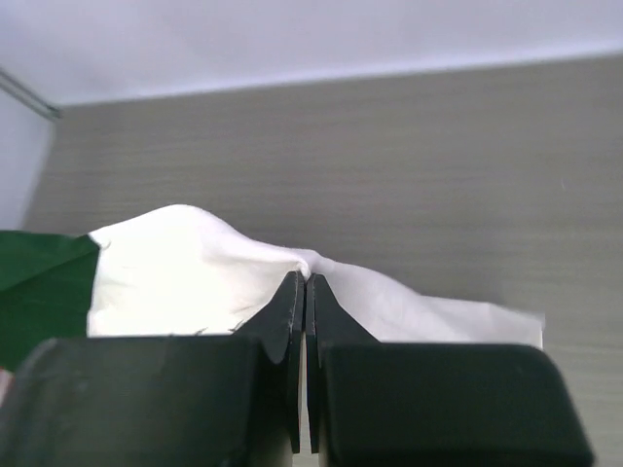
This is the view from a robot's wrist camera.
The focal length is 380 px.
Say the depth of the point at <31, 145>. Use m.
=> ~0.800m
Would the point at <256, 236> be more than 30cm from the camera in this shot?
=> yep
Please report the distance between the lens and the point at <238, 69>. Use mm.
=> ~667mm
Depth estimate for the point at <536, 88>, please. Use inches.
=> ~21.4in
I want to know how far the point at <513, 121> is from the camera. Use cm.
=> ~53.9cm
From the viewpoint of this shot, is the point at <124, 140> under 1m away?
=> yep
